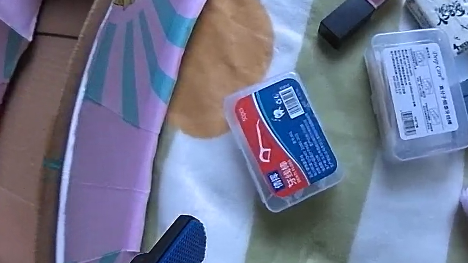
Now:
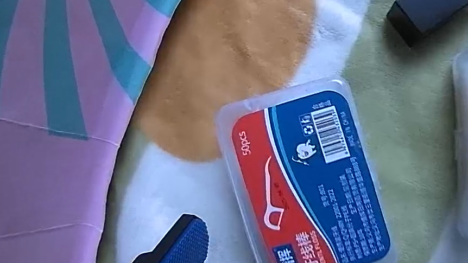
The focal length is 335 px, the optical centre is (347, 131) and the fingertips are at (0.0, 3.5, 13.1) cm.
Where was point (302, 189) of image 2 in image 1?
[279, 135]
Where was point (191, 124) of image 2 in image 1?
[203, 116]
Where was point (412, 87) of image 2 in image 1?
[340, 73]
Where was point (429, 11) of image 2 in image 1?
[343, 24]
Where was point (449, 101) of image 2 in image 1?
[365, 78]
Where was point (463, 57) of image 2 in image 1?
[369, 49]
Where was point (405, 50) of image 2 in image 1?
[332, 51]
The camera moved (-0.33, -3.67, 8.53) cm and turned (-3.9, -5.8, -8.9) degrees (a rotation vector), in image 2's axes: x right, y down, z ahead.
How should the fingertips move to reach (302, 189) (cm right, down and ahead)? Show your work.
In image 1: (279, 135)
Lens distortion: small
Without the rotation = (279, 135) rotated by (3.9, 5.8, 8.9) degrees = (315, 105)
Shift in y = 105 - 189 = -84 px
Pixels from centre = 105 - 131 = -26 px
Depth = (focal length * move down - pixels from centre * move ahead) / shift = (335 * (-3.67) - (-26) * 8.53) / (-84) = (-1229.45 - (-221.78)) / (-84) = -1007.67 / (-84) = 12.0 cm
Right of the camera = (x - centre x) * depth / focal length = (302 - 347) * 12.0 / 335 = -1.6 cm
Down from the camera = (y - centre y) * depth / focal length = (189 - 131) * 12.0 / 335 = 2.1 cm
Offset = (right, down, depth) - fingertips = (-1.6, 2.1, 12.0) - (0.0, 3.5, 13.1) = (-1.6, -1.4, -1.1) cm
Between the fingers? maybe
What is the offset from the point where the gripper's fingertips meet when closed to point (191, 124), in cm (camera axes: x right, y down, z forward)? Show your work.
In image 1: (203, 116)
Lens distortion: significant, but it mostly cancels in the depth
Without the rotation = (203, 116) rotated by (3.9, 5.8, 8.9) degrees = (246, 75)
Shift in x = 246 - 191 = 55 px
Pixels from centre = 246 - 347 = -101 px
Depth = (focal length * move right - pixels from centre * move ahead) / shift = (335 * (-0.33) - (-101) * 8.53) / 55 = (-110.55 - (-861.53)) / 55 = 750.98 / 55 = 13.7 cm
Right of the camera ≈ -6.9 cm
Down from the camera ≈ -0.3 cm
Offset = (right, down, depth) - fingertips = (-6.9, -0.3, 13.7) - (0.0, 3.5, 13.1) = (-6.9, -3.8, 0.6) cm
Between the fingers? no
